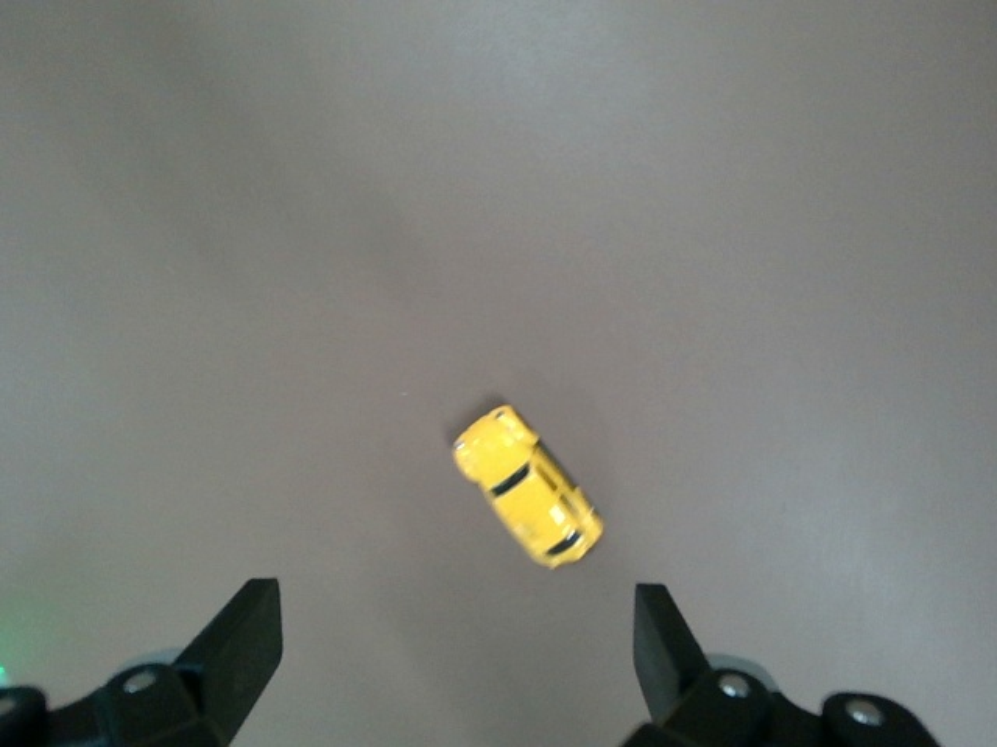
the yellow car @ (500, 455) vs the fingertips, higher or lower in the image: higher
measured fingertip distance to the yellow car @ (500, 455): 19 cm
